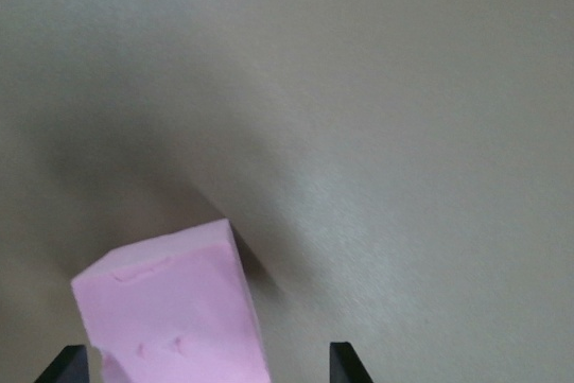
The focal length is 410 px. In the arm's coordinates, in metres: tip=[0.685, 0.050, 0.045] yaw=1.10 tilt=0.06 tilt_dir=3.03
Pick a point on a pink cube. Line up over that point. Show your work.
Pink cube: at (177, 330)
Going straight down, the gripper lands at: (210, 348)
Offset right in the picture ≈ -0.010 m
Offset up in the picture ≈ 0.014 m
Picture right, in the arm's axes = (cos(yaw), sin(yaw)) = (cos(1.10), sin(1.10)) = (0.454, 0.891)
Picture up, in the arm's axes = (-sin(yaw), cos(yaw)) = (-0.891, 0.454)
Move = offset right * picture right + offset up * picture up = -0.010 * (0.454, 0.891) + 0.014 * (-0.891, 0.454) = (-0.017, -0.003) m
Target = tip + move = (0.685, 0.050) + (-0.017, -0.003) = (0.668, 0.047) m
Distance to move = sqrt((-0.017)^2 + (-0.003)^2) = 0.017 m
Lined up to begin with (within 0.02 m)? 0.017 < 0.02, so yes
